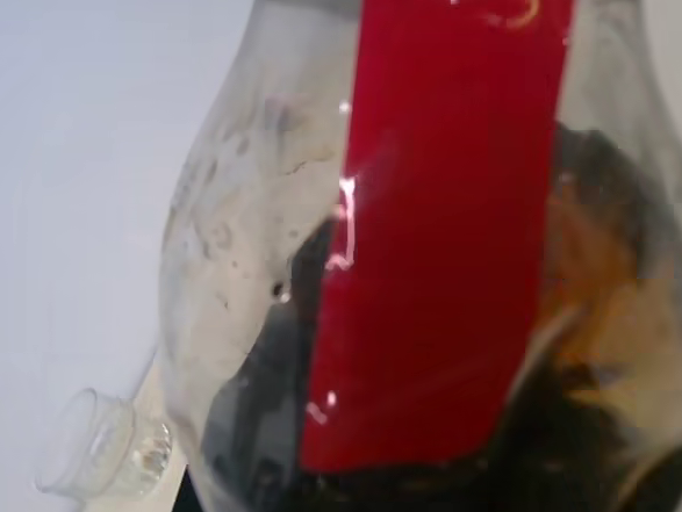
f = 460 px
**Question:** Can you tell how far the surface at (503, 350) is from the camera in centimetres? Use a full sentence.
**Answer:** By my estimate, the surface at (503, 350) is 9.0 centimetres from the camera.

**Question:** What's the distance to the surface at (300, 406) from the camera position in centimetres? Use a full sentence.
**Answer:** Looking through the camera, the surface at (300, 406) is about 9.3 centimetres away.

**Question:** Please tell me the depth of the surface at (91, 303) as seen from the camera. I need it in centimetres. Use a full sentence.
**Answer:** From the viewpoint of this photo, the surface at (91, 303) is 58.7 centimetres away.

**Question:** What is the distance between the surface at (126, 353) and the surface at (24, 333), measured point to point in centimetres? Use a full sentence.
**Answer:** The distance separating the surface at (126, 353) and the surface at (24, 333) is roughly 11.6 centimetres.

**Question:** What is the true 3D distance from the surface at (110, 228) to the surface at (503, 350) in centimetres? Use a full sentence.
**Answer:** The direct distance between the surface at (110, 228) and the surface at (503, 350) works out to 62.0 centimetres.

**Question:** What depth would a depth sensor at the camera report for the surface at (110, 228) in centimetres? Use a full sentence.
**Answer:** The camera sees the surface at (110, 228) at a depth of 60.8 centimetres.

